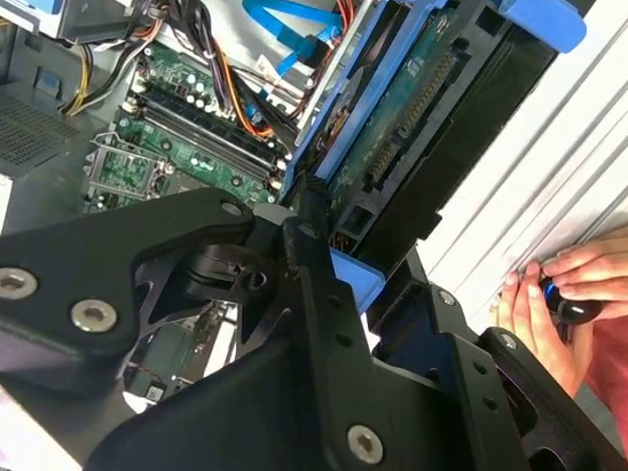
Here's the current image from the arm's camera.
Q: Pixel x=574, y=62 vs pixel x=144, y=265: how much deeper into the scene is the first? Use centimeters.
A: It's 32.3 cm deeper.
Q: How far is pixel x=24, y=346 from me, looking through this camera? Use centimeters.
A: 6.2 cm or so.
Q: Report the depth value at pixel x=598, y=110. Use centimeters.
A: Somewhere near 42.8 cm.
